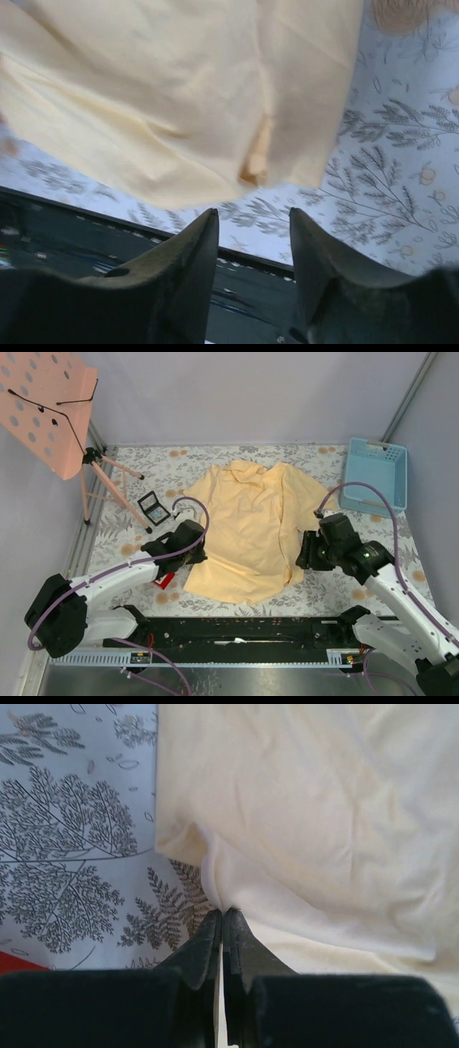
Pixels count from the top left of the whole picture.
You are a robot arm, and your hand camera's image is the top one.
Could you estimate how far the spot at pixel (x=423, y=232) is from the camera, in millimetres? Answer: 242 millimetres
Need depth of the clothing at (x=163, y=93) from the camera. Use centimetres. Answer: 30 centimetres
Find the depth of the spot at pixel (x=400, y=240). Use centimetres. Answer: 25 centimetres
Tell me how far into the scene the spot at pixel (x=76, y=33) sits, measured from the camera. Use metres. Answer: 0.33 metres
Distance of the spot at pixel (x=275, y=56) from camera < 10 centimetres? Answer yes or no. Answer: No
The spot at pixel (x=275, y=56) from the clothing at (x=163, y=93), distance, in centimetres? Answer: 12 centimetres
